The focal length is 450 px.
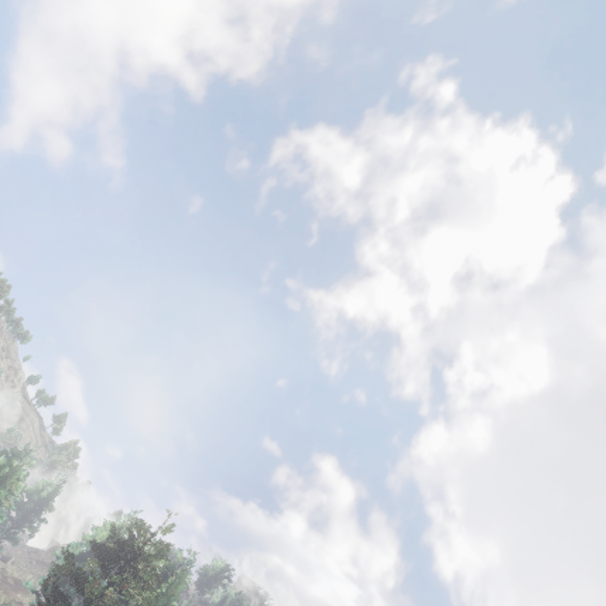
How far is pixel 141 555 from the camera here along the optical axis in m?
21.1

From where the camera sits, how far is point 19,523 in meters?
52.4

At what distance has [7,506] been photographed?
100.0ft

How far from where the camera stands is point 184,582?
28609 mm

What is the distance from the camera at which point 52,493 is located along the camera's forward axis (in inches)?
2188

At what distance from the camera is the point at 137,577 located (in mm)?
20262
